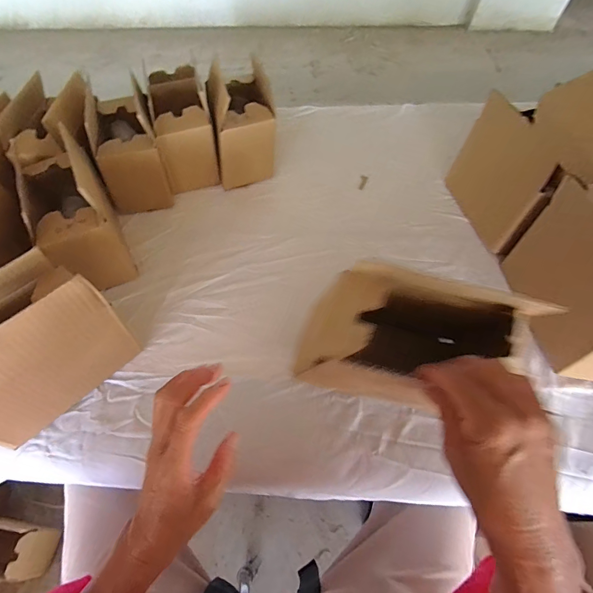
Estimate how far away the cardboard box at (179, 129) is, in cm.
60.3
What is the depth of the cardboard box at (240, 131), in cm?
60.2
